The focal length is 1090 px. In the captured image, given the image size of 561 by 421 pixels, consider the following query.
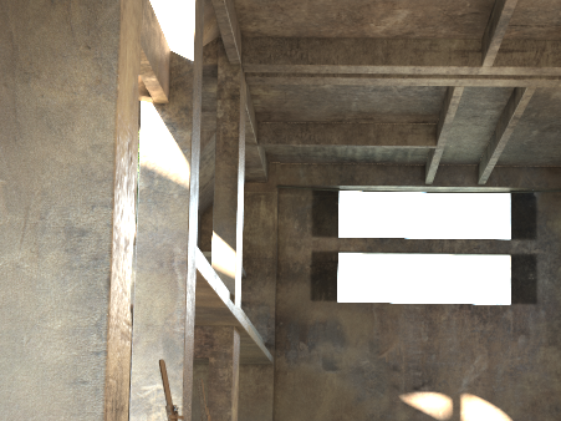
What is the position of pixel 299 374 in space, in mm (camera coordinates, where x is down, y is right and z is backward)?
(4400, 502, -29134)

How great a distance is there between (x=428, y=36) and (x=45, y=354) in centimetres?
1612

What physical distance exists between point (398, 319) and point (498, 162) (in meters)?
4.98

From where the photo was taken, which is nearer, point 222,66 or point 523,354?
point 222,66

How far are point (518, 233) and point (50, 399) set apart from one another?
2511cm

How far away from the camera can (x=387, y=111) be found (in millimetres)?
25376

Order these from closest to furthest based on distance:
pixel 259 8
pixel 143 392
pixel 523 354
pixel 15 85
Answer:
pixel 15 85 < pixel 143 392 < pixel 259 8 < pixel 523 354

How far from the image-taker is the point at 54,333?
229 inches

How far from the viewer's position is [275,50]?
2109 centimetres

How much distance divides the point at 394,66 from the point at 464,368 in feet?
35.8

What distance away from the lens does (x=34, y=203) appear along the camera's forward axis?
5.97m

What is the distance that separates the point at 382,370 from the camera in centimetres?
2903

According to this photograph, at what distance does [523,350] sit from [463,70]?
10620mm

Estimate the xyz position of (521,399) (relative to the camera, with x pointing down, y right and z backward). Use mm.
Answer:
(5019, 6444, -28656)

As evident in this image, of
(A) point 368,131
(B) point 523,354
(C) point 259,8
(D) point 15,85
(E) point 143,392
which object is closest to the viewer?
(D) point 15,85

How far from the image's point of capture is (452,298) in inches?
2259

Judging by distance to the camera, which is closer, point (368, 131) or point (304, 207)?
point (368, 131)

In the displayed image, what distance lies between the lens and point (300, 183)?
2994cm

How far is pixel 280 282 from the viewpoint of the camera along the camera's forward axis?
29702 mm

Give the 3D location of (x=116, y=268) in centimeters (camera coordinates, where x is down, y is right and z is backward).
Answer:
(32, -90, -600)

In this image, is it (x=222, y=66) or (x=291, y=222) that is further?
(x=291, y=222)

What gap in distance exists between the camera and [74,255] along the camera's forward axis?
5900 millimetres

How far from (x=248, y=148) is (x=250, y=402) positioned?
6846mm
